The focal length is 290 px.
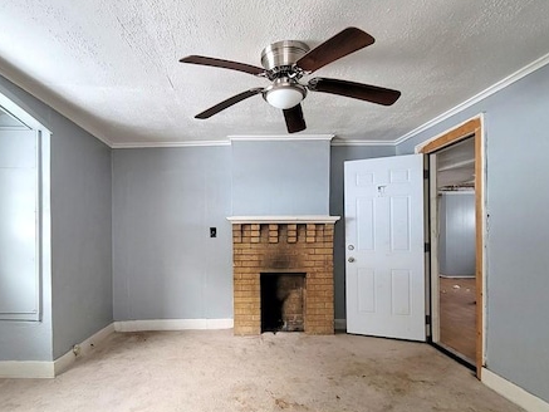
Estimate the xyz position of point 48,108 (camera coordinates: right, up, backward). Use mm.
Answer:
(-1921, 807, -2287)

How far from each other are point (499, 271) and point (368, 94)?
5.53ft

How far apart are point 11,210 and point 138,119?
138cm

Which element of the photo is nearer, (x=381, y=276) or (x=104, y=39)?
(x=104, y=39)

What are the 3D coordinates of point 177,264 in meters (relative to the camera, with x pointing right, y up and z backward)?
(-1.24, -0.75, -3.42)

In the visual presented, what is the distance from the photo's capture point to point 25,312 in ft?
6.76

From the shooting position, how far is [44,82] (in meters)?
1.99

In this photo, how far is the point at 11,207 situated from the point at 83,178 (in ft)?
2.36

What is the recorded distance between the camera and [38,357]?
2.05 meters

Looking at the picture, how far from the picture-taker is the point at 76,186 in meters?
2.62

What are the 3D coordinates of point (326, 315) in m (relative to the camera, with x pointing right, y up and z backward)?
(0.57, -1.32, -3.37)

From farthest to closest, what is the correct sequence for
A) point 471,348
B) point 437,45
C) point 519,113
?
point 471,348
point 519,113
point 437,45

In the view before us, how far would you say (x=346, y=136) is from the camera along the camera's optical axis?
12.1ft

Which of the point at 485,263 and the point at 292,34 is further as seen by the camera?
the point at 485,263

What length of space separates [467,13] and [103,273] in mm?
3655

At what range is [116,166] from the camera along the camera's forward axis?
342 cm

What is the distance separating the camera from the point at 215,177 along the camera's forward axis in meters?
3.59

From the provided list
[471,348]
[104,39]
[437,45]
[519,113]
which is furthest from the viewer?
[471,348]

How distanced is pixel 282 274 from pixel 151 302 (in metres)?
1.67

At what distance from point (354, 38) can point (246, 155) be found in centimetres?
223

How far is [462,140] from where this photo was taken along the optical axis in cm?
294

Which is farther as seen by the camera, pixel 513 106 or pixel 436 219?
pixel 436 219

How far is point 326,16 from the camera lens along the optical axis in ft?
5.31
